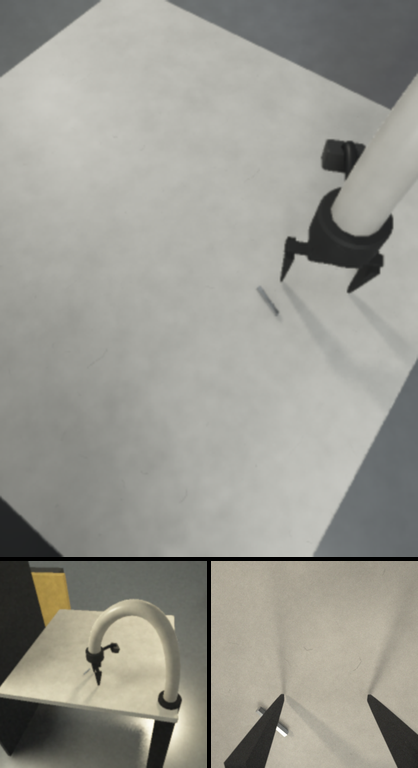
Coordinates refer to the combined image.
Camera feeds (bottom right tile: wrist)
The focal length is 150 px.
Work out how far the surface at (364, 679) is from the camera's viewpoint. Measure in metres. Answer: 0.147m
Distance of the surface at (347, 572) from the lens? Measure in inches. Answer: 4.6in
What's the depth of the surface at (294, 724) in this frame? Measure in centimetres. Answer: 17.0cm
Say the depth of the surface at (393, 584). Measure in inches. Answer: 4.6in
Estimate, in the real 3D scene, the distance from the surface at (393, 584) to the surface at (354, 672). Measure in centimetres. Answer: 8.0cm
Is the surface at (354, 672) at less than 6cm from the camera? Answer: No
